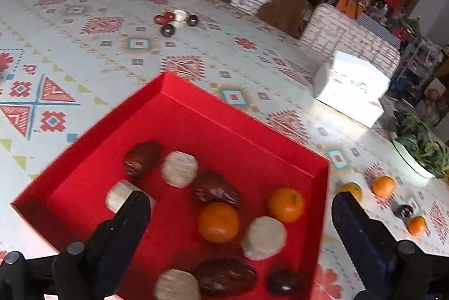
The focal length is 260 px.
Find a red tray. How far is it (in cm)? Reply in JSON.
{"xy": [172, 112], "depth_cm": 29.6}
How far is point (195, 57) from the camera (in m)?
0.414
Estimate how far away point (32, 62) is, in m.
0.256
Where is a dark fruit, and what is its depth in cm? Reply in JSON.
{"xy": [283, 283], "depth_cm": 17.6}
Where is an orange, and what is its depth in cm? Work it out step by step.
Pixel: (218, 219)
Opposite edges: (197, 222), (239, 222)
Apparent span = 239 - 197 = 42 px
True span ~ 3.4 cm
Distance from the camera = focal length * true span / apparent span = 260 * 3.4 / 42 = 21.0 cm
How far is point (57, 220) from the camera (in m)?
0.155
